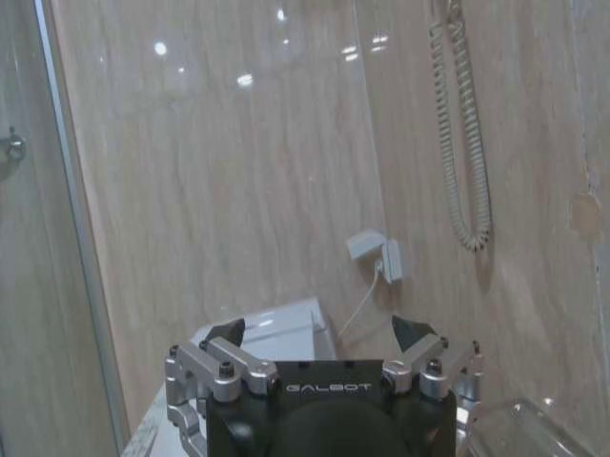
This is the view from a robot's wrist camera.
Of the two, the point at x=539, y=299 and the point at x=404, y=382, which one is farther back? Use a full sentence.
Seen from the camera, of the point at x=539, y=299 and the point at x=404, y=382 the further one is the point at x=539, y=299.
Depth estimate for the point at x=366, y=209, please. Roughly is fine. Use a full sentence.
The range from the camera to the point at x=366, y=209 is 109 cm.
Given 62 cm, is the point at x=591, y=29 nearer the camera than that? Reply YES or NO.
YES.
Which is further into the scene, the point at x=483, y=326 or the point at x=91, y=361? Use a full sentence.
Between the point at x=483, y=326 and the point at x=91, y=361, the more distant from the lens is the point at x=91, y=361.
